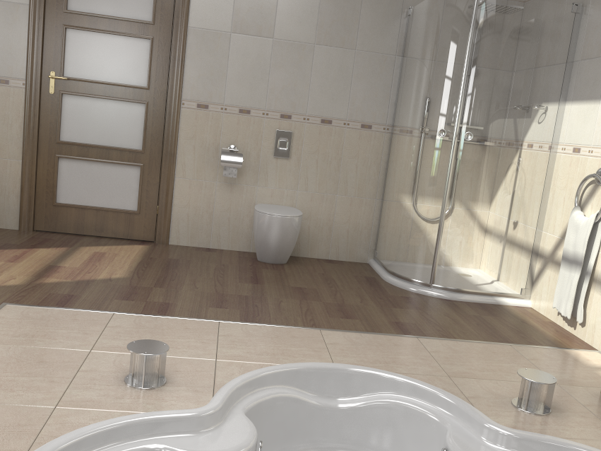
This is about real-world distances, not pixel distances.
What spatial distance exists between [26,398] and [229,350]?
0.86m

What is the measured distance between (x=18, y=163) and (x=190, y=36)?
4.98ft

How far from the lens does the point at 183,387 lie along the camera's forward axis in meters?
2.28

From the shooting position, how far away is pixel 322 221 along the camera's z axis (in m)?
4.76

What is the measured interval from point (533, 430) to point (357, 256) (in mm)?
2659

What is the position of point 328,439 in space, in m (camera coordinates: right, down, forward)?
(0.11, 0.88, 2.59)

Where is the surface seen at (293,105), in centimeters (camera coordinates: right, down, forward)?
(-5, -88, 460)

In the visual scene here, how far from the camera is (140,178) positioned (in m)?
4.58

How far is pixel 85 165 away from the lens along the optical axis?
14.9ft

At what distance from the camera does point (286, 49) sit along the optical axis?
4524 mm

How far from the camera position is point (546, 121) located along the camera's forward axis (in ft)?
12.8

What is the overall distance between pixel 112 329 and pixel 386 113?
2.73 meters

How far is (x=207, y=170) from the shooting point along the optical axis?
15.1ft

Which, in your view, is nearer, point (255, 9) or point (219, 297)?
point (219, 297)

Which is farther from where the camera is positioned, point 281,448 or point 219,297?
point 219,297

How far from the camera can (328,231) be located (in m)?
4.78

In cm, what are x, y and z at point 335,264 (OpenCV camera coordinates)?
(26, 29, 469)

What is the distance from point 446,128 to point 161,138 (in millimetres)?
2024

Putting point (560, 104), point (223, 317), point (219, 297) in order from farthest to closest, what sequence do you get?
point (560, 104)
point (219, 297)
point (223, 317)

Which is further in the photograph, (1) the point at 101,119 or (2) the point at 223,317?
(1) the point at 101,119

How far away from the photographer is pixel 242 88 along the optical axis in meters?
4.54

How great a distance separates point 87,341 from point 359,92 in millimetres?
2830

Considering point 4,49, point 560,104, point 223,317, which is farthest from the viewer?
point 4,49
